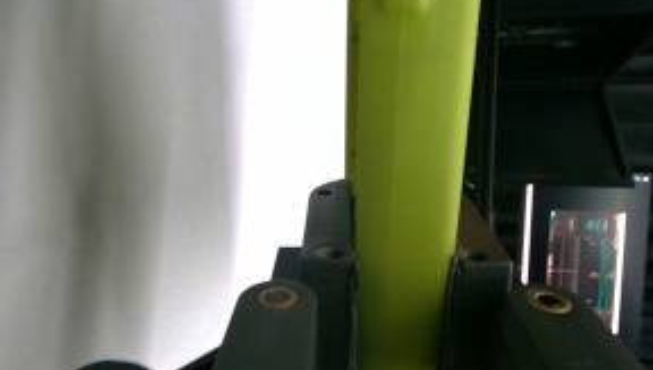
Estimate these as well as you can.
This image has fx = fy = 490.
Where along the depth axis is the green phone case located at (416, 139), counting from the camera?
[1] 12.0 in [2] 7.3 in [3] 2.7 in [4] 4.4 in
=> [3]
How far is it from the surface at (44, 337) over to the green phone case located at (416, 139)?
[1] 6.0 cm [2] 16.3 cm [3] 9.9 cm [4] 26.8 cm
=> [3]
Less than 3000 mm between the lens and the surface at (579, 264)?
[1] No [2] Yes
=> [2]
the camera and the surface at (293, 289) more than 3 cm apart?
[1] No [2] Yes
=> [2]
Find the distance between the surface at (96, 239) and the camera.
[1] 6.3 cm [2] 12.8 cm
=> [2]
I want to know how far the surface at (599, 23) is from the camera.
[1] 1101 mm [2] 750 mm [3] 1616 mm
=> [1]
